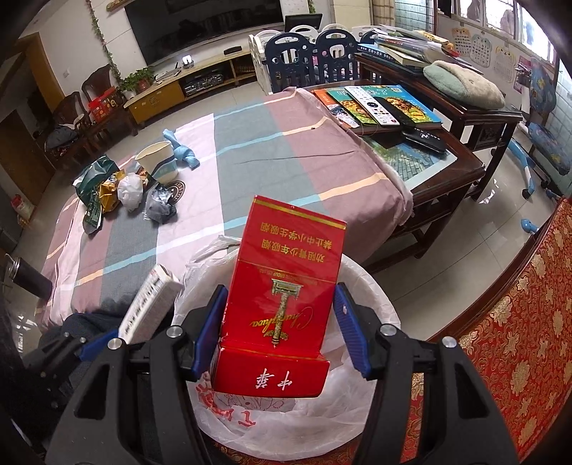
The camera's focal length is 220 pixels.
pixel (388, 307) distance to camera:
22.3 centimeters
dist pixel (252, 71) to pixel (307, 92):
198.2 centimeters
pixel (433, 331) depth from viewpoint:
56.3 centimeters
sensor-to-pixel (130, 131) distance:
203.5 centimeters
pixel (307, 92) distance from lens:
55.5 centimeters
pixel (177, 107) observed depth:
200.7 centimeters
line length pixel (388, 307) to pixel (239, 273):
19.5 centimeters
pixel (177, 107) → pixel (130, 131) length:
71.1 centimeters
